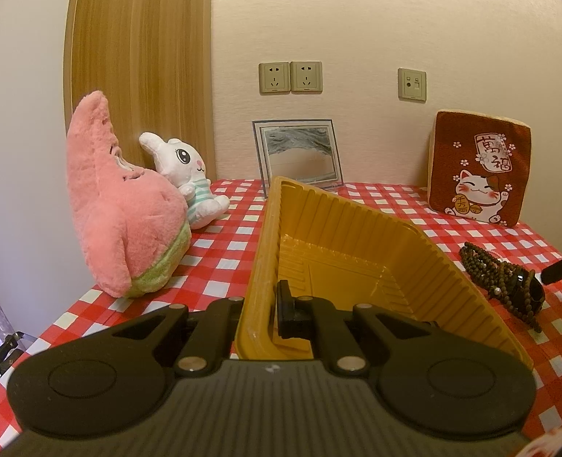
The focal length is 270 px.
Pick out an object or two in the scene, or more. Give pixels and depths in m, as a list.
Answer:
- pink plush (122,222): 0.224 m
- yellow tray (337,251): 0.345 m

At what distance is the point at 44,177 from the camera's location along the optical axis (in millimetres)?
275

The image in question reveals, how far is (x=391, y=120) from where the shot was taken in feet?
2.12

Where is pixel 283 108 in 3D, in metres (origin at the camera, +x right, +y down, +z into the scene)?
(0.009, -0.317, 0.672)

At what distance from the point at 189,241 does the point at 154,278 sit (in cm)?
7.4

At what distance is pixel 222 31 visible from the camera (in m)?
0.59

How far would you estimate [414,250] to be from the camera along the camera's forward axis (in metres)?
0.30

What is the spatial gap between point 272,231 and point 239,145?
1.982ft

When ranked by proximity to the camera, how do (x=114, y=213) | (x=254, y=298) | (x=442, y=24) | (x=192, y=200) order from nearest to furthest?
(x=254, y=298), (x=114, y=213), (x=192, y=200), (x=442, y=24)

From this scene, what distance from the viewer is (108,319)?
9.42 inches

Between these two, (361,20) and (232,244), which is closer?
(232,244)

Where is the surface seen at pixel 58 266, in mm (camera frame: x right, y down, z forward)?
(-352, 64, 320)

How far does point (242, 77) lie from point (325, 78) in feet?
0.74

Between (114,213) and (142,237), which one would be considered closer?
(114,213)

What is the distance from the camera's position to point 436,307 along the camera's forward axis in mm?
228

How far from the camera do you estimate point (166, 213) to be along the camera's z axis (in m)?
0.27

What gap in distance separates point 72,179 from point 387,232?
38.0 centimetres

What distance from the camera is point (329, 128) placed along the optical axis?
24.96 inches
